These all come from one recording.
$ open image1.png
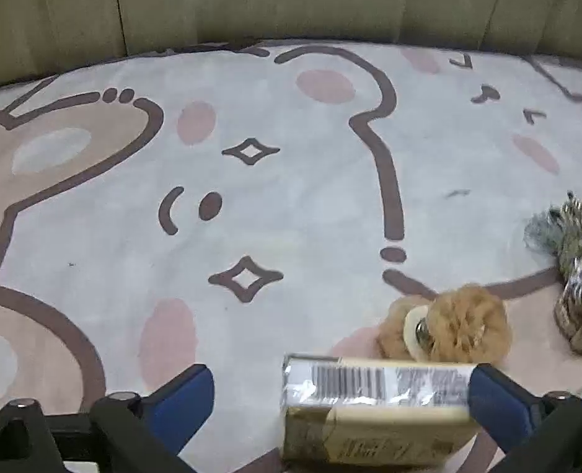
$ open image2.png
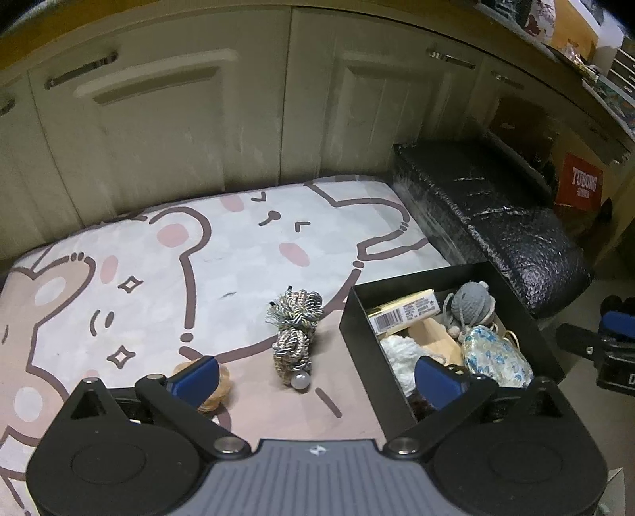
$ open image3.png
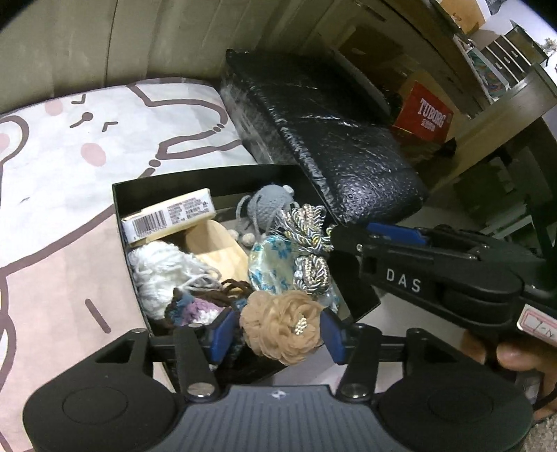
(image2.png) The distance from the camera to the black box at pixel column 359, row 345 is 27.6cm.
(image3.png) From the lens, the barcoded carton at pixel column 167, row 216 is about 18.4cm away.
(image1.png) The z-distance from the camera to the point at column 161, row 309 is 22.7cm.
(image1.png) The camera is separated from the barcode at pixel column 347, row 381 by 15.0cm.
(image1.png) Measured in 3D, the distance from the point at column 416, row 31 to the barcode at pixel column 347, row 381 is 36.8cm.
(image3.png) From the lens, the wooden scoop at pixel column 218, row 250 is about 23.3cm away.
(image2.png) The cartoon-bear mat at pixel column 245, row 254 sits 36.9cm from the camera.
